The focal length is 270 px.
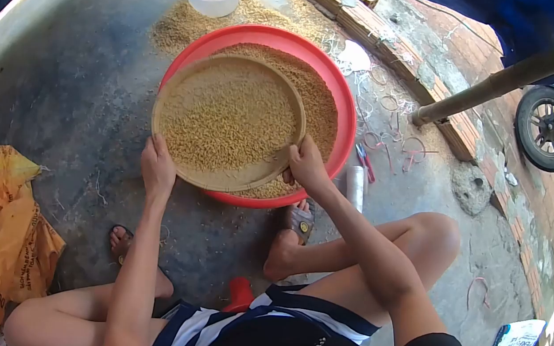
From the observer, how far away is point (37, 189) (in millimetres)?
578

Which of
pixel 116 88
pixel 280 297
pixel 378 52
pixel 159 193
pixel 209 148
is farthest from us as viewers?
pixel 378 52

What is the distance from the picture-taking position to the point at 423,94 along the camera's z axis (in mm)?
801

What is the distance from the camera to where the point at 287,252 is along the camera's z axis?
0.582 meters

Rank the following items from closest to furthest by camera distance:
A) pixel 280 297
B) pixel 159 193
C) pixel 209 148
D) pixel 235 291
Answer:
pixel 159 193, pixel 209 148, pixel 280 297, pixel 235 291

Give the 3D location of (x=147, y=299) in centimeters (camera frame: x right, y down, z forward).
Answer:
(-19.4, 19.2, 34.6)

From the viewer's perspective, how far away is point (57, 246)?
54.9 cm

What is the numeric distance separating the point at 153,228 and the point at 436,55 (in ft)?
3.773

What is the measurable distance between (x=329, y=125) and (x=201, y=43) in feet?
1.251

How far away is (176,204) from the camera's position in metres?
0.654

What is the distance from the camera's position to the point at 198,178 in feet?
1.421

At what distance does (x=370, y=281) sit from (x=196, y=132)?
38.2cm

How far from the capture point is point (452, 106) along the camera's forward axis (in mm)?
635

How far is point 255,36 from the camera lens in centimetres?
66.5

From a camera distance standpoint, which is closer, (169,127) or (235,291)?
(169,127)

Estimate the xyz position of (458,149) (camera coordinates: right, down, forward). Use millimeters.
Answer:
(649, -92, 807)

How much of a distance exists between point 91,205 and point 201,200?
31.3 cm

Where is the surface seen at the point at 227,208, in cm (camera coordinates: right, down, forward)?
(-12.6, 9.0, 67.8)

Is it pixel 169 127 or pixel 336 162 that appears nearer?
pixel 169 127

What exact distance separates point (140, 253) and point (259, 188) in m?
0.311

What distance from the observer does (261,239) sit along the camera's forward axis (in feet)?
2.235

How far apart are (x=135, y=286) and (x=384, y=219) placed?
0.676m

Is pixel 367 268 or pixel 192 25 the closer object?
pixel 367 268
